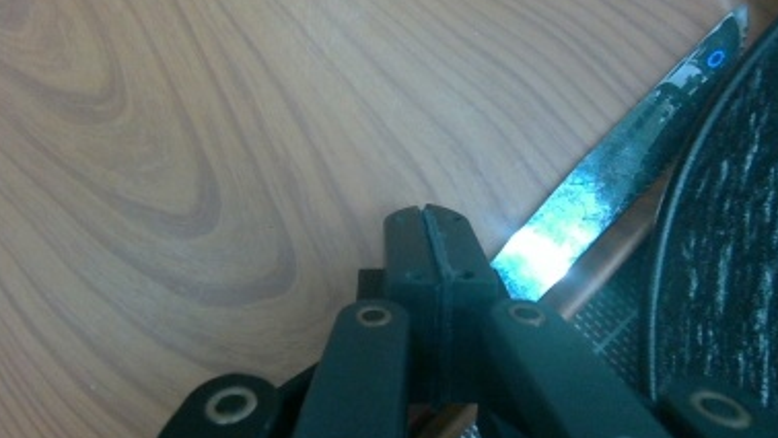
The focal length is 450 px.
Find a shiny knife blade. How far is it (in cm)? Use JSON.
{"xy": [630, 157], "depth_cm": 10.7}
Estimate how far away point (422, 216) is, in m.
0.10
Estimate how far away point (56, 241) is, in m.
0.12
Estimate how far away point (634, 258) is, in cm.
10.4
